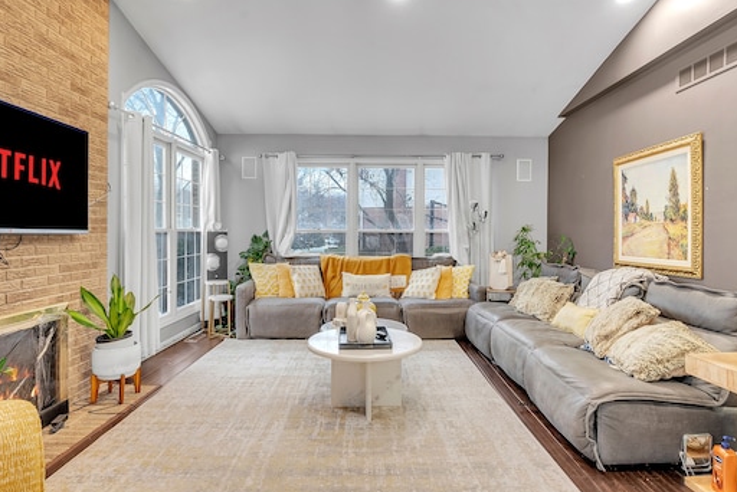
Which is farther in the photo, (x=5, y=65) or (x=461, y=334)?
(x=461, y=334)

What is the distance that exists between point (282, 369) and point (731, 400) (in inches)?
119

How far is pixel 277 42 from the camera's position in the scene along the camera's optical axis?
13.4 ft

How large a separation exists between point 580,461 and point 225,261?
415 centimetres

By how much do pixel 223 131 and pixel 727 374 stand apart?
5469mm

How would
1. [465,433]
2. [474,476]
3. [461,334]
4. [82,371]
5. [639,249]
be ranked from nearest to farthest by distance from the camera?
[474,476] < [465,433] < [82,371] < [639,249] < [461,334]

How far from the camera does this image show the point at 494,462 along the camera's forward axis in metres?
2.34

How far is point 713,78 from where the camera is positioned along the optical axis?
3.00 meters

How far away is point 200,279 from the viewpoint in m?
5.51

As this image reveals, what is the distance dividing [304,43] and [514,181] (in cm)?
320

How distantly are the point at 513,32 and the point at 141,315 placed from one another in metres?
4.04

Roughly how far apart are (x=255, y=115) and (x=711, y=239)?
4.60 metres

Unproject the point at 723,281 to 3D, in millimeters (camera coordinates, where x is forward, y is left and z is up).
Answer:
(2927, -2307, -226)

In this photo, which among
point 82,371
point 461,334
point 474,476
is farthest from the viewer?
point 461,334

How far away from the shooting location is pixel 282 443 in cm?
255

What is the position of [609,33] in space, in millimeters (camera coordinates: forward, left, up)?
(3852, -2085, 1839)

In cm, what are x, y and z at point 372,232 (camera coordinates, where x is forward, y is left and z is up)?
(593, -5, 18)

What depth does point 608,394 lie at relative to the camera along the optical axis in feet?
7.53

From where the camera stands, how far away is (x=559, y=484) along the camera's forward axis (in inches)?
84.9

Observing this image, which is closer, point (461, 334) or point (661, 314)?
point (661, 314)

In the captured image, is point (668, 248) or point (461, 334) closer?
point (668, 248)

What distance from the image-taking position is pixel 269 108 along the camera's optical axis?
205 inches

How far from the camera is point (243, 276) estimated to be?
18.6ft
